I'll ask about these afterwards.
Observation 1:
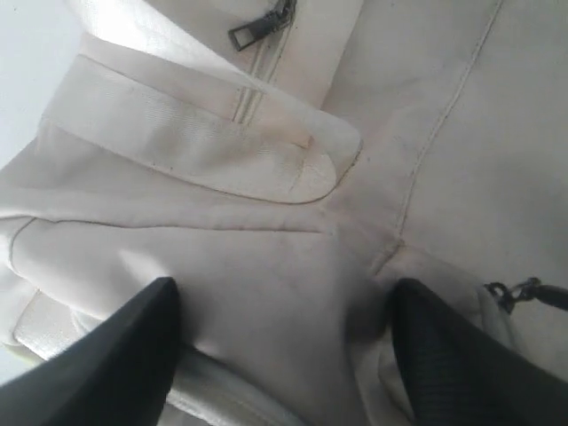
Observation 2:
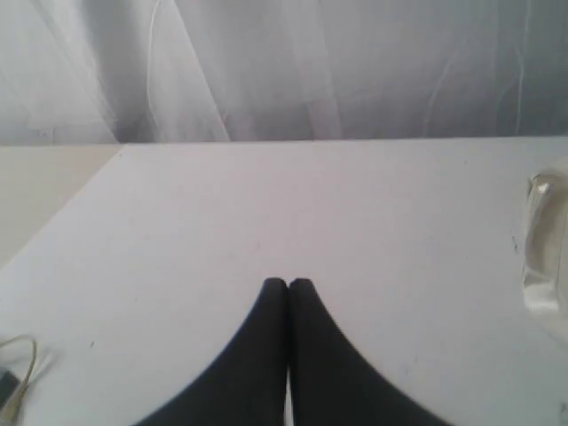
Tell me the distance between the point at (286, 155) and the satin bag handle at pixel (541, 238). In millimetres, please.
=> Close to 423 mm.
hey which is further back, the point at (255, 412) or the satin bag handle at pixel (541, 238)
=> Farther: the satin bag handle at pixel (541, 238)
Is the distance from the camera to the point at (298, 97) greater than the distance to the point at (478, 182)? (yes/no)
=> yes
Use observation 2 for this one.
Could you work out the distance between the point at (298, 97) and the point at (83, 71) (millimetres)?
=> Roughly 456 mm in a straight line.
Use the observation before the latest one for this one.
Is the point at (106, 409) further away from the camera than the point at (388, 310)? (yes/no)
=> no
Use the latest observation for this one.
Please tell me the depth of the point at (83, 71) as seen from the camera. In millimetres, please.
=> Approximately 903 mm.
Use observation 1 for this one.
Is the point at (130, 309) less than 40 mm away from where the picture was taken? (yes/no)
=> no
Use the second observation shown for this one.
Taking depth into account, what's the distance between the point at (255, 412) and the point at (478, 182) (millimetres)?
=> Roughly 646 mm.
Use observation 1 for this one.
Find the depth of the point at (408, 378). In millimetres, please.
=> It's roughly 107 mm from the lens.
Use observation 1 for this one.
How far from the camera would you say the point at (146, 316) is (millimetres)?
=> About 94 mm.
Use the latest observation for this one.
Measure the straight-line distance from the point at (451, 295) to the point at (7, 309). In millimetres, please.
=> 550 mm or so.
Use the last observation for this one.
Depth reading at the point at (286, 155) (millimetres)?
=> Roughly 778 mm from the viewpoint.
